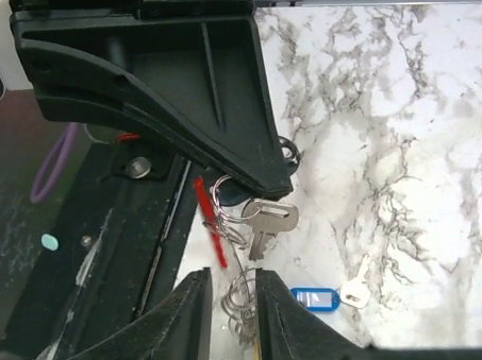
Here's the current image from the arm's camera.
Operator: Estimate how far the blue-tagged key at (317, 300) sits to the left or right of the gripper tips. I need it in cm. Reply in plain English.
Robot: 6.7 cm right.
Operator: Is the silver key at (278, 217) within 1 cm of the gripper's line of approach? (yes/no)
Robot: No.
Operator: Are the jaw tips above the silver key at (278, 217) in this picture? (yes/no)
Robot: No.
